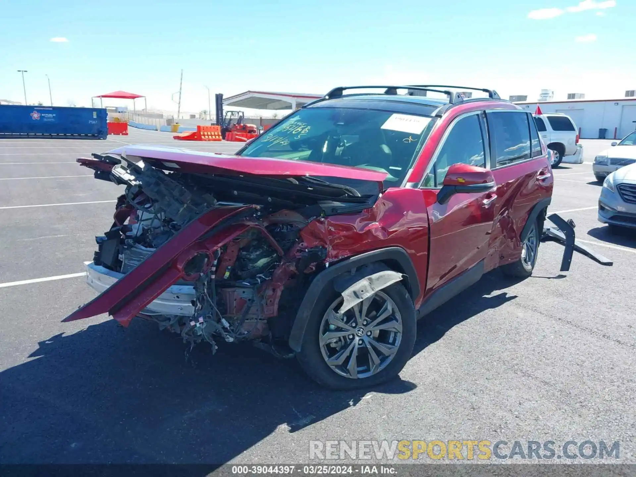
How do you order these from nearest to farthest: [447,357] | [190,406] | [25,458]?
[25,458], [190,406], [447,357]

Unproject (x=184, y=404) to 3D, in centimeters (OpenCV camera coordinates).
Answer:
(-85, 106, 322)

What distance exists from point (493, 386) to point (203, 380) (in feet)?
6.68

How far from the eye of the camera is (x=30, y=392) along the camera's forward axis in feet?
10.9

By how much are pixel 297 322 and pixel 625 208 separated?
688cm

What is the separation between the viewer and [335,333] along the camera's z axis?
3.28 metres

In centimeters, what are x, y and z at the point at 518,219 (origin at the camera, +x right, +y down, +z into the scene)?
(208, -20, 523)

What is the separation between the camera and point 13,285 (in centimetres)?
521

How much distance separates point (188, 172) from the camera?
10.1 ft

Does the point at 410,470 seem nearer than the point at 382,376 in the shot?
Yes

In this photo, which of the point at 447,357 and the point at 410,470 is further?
the point at 447,357

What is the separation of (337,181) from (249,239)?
66cm

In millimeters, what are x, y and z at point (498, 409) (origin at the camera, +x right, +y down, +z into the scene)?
(1177, 1114, 3291)

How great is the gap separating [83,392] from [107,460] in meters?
0.77

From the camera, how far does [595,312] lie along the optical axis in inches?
196

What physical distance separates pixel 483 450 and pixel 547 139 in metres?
18.7

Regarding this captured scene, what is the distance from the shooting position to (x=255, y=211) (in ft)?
10.3

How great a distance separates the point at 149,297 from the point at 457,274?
2.57 meters

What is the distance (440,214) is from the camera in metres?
3.81

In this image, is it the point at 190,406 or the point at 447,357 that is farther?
the point at 447,357

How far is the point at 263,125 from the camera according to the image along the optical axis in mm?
61156

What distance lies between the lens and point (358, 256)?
323cm

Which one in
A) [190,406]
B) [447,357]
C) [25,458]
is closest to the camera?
[25,458]
